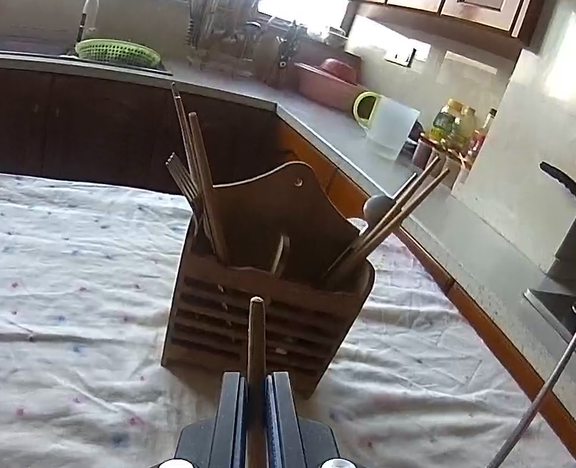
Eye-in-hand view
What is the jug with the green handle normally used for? It is normally used for holding and pouring liquids.
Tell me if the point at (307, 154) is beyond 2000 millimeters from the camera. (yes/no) No.
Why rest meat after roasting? To help it keep its juices.
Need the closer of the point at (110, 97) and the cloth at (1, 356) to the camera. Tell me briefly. The cloth at (1, 356) is in front.
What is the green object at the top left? It is a green plastic basket with holes in it.
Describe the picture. A gripper holds a thin wooden stick in front of a brown utensil holder on a spotted white cloth, with kitchen counters behind.
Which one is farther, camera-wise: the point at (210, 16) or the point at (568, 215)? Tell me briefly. the point at (210, 16)
